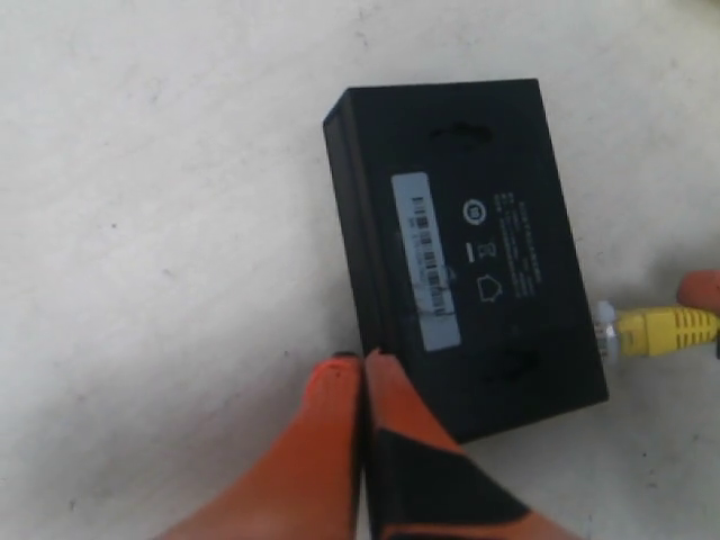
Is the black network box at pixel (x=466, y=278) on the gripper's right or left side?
right
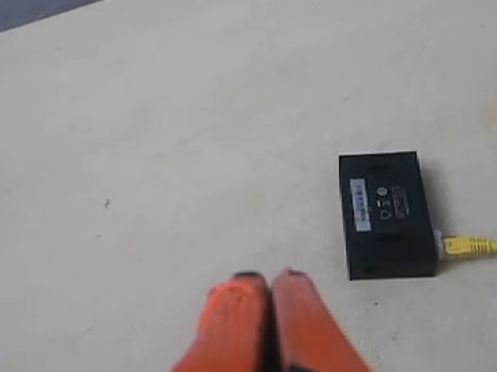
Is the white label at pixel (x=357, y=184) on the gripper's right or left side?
right
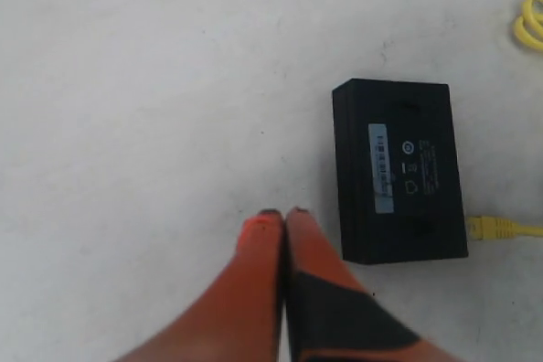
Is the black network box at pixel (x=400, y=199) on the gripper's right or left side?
right
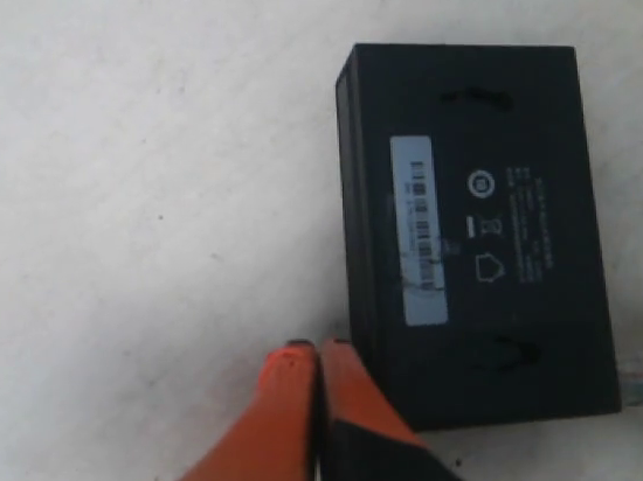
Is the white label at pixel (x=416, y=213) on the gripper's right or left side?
right
